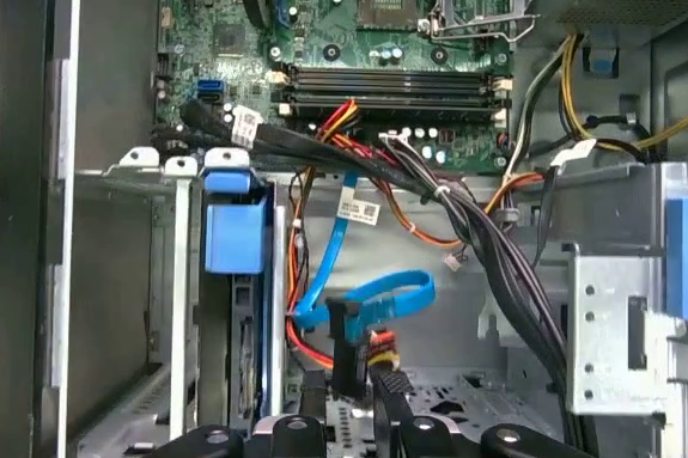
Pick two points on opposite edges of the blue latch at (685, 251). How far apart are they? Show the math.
Actual size ≈ 4.5 cm
Endpoints: (685, 196), (685, 319)
Size in the image = 319 - 196 = 123 px
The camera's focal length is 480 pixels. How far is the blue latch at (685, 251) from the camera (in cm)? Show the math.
Distance from the camera = focal length × actual size / size in the image = 480 × 4.5 / 123 = 17.6 cm
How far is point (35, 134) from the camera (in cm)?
16.7
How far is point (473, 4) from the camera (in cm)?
32.9
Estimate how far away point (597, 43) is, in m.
0.331
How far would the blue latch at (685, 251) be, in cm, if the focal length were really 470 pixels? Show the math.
Distance from the camera = focal length × actual size / size in the image = 470 × 4.5 / 123 = 17.2 cm
